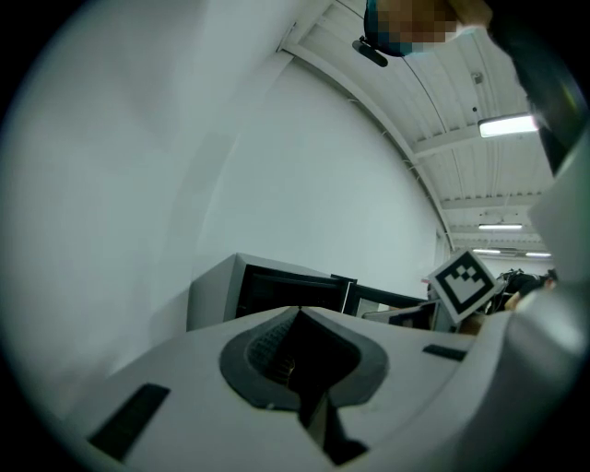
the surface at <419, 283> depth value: 207.6 centimetres
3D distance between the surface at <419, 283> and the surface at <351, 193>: 251.3 centimetres
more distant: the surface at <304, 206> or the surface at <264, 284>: the surface at <304, 206>
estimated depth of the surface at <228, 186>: 63.4 centimetres
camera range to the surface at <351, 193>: 107.8 centimetres
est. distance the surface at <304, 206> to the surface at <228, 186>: 45.5 centimetres
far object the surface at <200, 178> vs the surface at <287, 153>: the surface at <287, 153>
